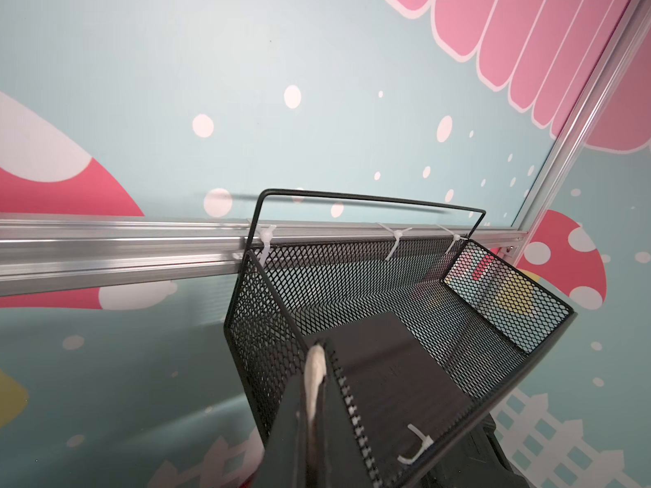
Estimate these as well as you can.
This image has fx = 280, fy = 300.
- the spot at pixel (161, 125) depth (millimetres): 171
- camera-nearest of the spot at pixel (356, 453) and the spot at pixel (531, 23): spot at pixel (356, 453)
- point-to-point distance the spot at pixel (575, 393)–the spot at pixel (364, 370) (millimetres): 634
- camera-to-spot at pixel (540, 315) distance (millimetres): 363
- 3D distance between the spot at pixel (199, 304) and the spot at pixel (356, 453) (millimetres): 217
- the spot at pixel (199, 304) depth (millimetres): 244
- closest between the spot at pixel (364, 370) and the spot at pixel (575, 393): spot at pixel (364, 370)
